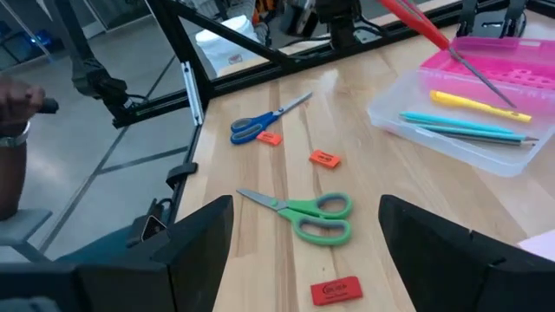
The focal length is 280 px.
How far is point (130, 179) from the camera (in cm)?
212.2
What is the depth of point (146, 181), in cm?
204.3
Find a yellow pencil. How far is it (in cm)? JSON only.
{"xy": [444, 99], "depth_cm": 42.7}
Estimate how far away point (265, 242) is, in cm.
35.3
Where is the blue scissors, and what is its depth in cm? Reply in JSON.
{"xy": [247, 126], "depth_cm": 54.4}
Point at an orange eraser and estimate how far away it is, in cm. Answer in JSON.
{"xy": [321, 157], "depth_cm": 42.8}
